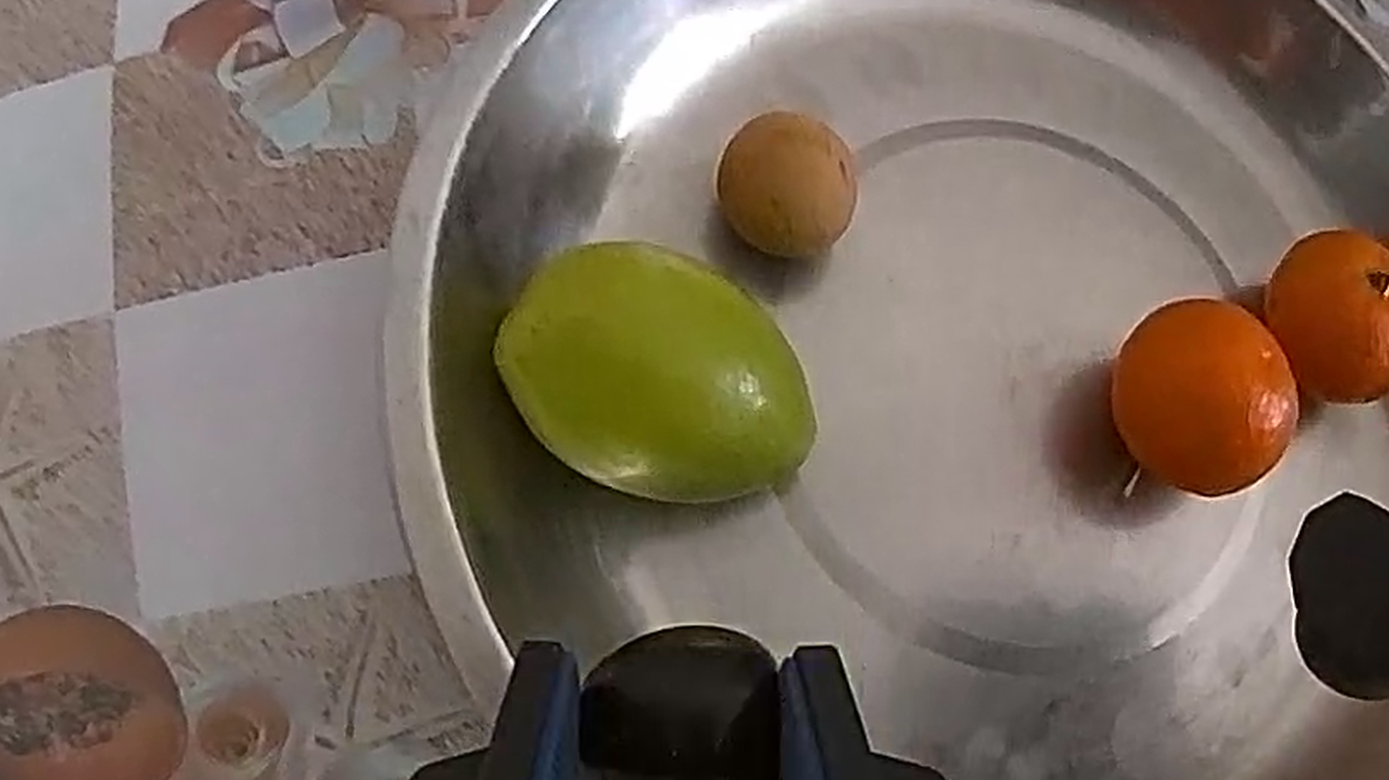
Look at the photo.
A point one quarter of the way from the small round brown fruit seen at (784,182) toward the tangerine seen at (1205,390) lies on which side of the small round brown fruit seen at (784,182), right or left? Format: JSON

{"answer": "right"}

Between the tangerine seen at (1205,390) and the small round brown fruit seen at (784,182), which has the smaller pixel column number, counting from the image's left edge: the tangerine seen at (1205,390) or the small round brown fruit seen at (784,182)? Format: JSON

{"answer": "the small round brown fruit"}

